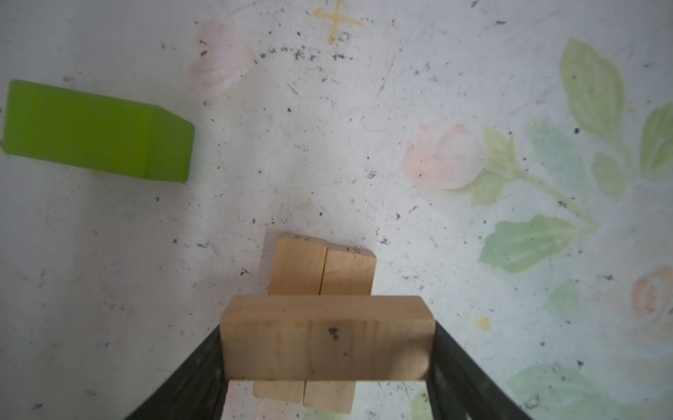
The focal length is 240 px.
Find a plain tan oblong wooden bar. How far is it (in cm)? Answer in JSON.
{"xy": [288, 337], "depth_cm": 8.2}
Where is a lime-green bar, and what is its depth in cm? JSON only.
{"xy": [64, 126], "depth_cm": 9.6}
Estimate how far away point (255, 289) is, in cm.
12.9
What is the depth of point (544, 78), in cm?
12.6
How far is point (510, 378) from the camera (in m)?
0.132
